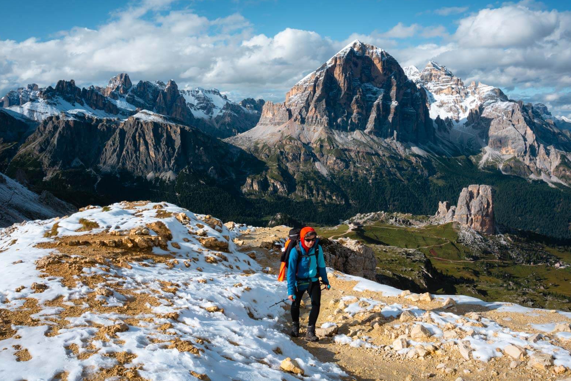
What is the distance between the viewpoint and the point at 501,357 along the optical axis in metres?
12.5

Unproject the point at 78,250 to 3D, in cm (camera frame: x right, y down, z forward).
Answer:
(-1273, 373, 2234)

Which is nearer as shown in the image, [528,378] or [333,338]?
[528,378]

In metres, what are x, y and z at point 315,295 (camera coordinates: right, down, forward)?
(1.31, 4.52, 15.22)

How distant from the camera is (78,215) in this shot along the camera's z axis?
2949 centimetres

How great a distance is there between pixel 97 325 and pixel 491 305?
762 inches

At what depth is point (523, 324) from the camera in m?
16.2

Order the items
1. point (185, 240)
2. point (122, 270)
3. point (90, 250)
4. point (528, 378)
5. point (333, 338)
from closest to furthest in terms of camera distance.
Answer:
point (528, 378) → point (333, 338) → point (122, 270) → point (90, 250) → point (185, 240)

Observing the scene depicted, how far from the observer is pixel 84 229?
89.7ft

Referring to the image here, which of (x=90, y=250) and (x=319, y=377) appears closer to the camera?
(x=319, y=377)

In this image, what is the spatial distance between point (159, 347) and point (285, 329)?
7326 mm

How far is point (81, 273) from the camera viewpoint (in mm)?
17067

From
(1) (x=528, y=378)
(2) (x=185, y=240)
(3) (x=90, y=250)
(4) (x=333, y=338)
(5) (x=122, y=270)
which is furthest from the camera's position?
(2) (x=185, y=240)

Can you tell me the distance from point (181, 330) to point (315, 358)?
492 centimetres

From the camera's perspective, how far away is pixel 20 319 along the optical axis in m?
11.4

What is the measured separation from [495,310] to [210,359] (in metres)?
15.5

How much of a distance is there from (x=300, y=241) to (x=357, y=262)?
1116 inches

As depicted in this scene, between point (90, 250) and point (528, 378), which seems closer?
point (528, 378)

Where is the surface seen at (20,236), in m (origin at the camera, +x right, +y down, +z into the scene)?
(-19.40, 3.44, 26.70)

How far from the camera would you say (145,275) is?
1934cm

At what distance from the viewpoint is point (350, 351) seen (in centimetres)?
1412

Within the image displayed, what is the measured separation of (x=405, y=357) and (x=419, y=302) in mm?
7175

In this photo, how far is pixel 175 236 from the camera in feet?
90.6
